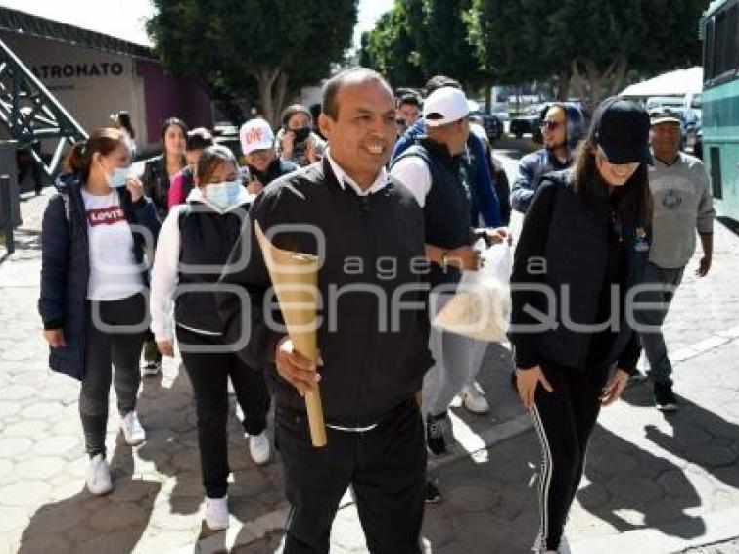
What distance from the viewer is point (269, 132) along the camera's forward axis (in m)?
4.91

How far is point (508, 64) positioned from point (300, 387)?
3111 cm

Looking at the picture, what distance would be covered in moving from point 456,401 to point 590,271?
2559 mm

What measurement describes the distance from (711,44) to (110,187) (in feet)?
34.8

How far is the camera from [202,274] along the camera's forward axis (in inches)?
145

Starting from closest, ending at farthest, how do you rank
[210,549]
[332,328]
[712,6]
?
[332,328], [210,549], [712,6]

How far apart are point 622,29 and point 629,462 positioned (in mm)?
25022

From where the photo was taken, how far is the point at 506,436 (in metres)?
4.71

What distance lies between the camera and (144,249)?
4.36 m

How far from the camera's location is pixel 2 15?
1681 centimetres

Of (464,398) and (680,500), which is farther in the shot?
(464,398)

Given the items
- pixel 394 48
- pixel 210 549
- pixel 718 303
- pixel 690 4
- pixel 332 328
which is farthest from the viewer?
pixel 394 48

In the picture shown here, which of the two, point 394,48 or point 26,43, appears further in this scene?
point 394,48

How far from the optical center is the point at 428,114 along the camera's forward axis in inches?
152

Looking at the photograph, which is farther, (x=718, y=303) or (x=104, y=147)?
(x=718, y=303)

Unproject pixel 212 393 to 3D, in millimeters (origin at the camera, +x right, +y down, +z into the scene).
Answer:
(-760, 568, 3719)

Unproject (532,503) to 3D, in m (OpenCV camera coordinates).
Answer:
(0.84, 1.16, 3.94)

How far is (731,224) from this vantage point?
12.3m

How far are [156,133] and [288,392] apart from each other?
30.4 metres

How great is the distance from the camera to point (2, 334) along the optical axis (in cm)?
697

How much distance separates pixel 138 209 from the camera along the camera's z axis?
14.1 feet

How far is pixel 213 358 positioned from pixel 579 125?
120 inches

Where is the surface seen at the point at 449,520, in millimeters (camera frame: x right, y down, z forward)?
(396, 1201, 3784)
